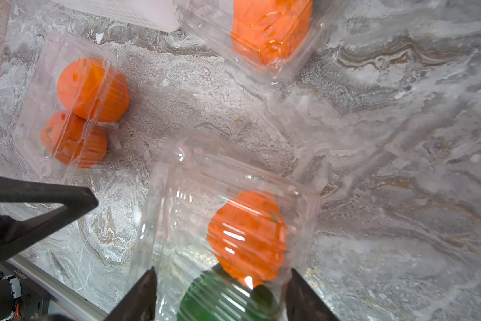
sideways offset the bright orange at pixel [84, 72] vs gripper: left by 15.4 cm
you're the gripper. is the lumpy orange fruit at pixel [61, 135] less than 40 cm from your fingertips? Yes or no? yes
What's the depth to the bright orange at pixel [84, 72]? 22.0 cm
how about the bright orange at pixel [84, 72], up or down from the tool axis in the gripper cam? up
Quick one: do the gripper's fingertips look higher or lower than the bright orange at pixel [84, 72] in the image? lower
